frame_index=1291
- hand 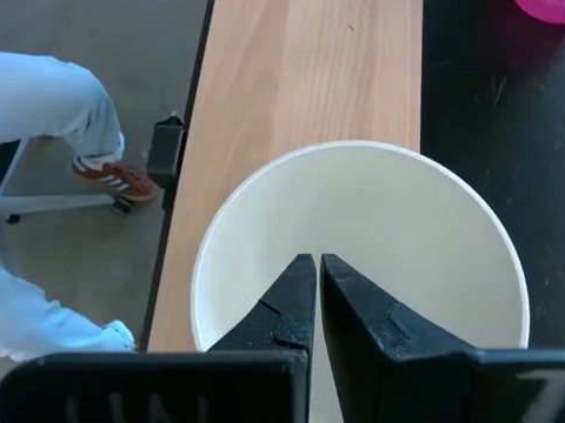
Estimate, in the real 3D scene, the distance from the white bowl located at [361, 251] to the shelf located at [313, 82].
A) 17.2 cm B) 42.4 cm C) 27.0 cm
A
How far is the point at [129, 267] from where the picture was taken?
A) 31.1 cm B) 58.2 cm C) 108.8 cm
C
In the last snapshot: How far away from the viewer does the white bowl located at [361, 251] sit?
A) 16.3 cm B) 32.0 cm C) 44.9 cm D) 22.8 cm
D
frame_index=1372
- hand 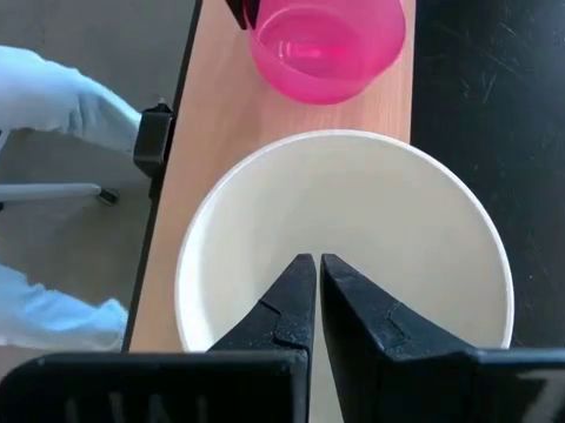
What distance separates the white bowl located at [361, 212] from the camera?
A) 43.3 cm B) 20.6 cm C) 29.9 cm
B
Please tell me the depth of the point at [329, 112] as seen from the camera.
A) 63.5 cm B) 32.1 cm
B
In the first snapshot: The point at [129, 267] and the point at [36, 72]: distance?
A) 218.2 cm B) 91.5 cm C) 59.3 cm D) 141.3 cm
C
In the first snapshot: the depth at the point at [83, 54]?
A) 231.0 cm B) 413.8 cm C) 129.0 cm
C
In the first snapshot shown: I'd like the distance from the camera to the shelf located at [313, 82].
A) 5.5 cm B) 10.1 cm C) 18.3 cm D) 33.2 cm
D
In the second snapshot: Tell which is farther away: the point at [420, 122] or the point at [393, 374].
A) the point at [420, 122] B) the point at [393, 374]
A
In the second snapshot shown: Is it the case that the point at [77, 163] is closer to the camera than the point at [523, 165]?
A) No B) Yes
A
